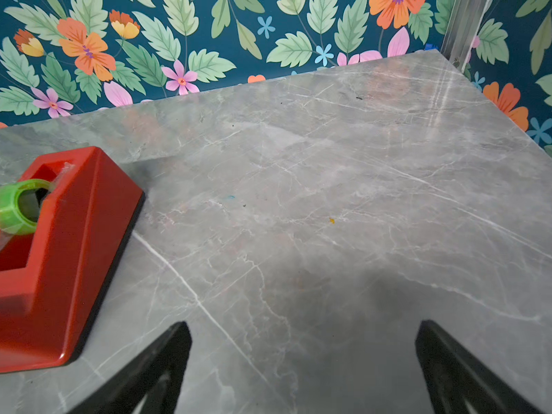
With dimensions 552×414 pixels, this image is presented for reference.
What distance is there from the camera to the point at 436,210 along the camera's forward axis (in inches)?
7.31

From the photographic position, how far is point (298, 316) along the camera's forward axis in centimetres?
16.7

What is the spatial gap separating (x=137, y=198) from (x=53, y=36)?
0.34 metres

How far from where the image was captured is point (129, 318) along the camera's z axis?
0.20 meters

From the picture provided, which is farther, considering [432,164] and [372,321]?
[432,164]

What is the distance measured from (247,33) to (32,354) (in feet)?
1.38

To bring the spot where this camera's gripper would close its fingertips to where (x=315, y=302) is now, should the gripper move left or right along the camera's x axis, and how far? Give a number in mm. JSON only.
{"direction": "right", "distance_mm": 20}

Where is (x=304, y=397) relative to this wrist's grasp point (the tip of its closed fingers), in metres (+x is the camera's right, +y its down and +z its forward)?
(0.008, 0.059, 0.045)

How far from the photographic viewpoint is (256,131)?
12.14 inches

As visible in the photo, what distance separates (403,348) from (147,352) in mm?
141

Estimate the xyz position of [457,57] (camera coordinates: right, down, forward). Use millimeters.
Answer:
(303, -234, 345)

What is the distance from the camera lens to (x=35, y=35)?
0.40m

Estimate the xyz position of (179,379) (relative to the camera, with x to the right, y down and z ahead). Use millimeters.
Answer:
(-35, 60, 92)

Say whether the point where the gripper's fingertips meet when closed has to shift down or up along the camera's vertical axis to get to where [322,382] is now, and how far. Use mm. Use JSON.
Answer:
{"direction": "down", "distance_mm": 53}

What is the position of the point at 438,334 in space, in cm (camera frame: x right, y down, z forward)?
(10.1, 7.4, 13.4)

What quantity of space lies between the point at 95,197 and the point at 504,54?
51.1 centimetres

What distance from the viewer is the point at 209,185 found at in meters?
0.27

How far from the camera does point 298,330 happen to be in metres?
0.16

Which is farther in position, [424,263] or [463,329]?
[424,263]

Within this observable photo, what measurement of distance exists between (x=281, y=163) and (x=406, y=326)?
0.607 feet

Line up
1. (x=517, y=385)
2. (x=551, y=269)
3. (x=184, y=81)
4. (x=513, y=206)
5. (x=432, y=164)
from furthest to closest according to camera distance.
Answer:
(x=184, y=81), (x=432, y=164), (x=513, y=206), (x=551, y=269), (x=517, y=385)

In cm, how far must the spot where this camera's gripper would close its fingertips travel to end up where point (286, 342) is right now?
7.5

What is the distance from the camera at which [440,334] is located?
0.13 metres

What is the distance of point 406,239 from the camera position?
0.18m

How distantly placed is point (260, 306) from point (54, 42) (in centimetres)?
51.0

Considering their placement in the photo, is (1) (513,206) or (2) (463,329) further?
(1) (513,206)

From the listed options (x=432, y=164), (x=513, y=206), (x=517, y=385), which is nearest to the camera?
(x=517, y=385)
